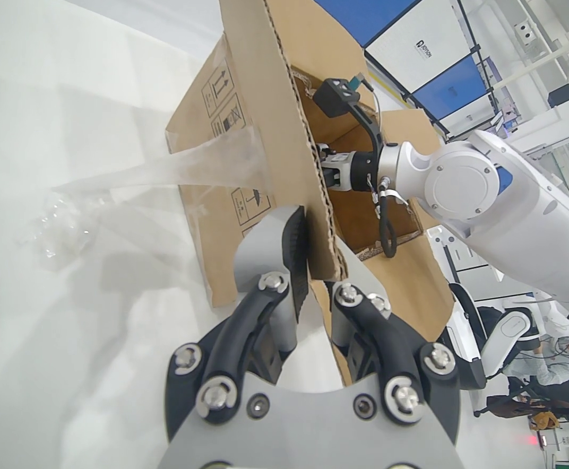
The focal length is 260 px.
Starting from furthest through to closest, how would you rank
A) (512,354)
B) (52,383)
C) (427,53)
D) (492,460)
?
(427,53) → (492,460) → (512,354) → (52,383)

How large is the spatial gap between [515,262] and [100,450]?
0.445 m

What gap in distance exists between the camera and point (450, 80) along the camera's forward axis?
337.3 centimetres

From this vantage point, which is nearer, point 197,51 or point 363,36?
point 197,51

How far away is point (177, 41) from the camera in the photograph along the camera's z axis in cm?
115.3

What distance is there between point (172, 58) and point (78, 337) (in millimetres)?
386

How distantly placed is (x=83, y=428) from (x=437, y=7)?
11.937 ft

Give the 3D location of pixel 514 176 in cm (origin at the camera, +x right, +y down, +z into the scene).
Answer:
(24.1, -6.1, 23.4)

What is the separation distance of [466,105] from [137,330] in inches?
222.89

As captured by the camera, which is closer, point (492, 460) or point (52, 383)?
point (52, 383)

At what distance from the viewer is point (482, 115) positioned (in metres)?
4.577

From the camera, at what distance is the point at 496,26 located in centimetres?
486.1

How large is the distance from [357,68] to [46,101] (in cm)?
42.0

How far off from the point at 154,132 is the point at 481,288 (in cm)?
314.7

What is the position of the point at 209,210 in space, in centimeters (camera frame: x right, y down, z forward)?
(-8.0, -2.6, 28.2)

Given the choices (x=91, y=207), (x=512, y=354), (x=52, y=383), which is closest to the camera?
(x=52, y=383)

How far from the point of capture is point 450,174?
24.9 centimetres

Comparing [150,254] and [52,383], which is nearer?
[52,383]

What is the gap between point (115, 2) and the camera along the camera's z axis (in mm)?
1002

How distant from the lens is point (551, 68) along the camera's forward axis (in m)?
5.047

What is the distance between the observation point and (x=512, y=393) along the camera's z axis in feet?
6.376

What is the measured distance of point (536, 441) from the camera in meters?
2.912

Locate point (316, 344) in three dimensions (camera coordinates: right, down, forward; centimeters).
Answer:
(5.1, 17.3, 39.8)
